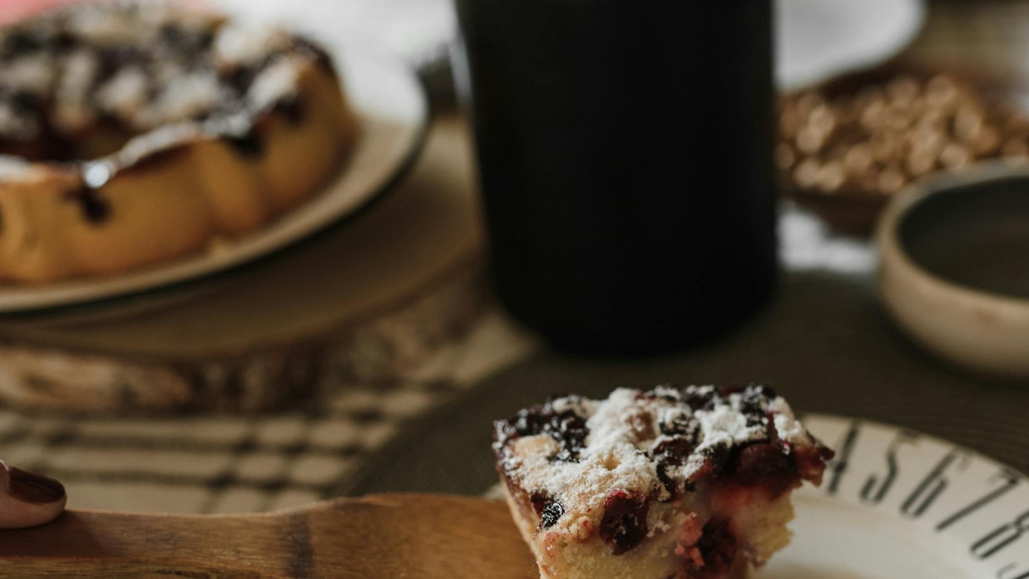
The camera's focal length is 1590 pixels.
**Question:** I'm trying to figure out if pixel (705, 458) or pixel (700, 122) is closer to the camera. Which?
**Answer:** pixel (705, 458)

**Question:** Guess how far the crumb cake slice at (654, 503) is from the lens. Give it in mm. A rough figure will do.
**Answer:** 380

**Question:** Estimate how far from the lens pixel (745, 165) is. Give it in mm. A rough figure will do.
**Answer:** 508

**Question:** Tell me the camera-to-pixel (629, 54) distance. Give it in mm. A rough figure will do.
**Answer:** 470

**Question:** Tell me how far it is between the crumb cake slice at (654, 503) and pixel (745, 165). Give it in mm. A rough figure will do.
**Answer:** 167

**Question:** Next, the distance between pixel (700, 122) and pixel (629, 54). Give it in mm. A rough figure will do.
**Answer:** 34

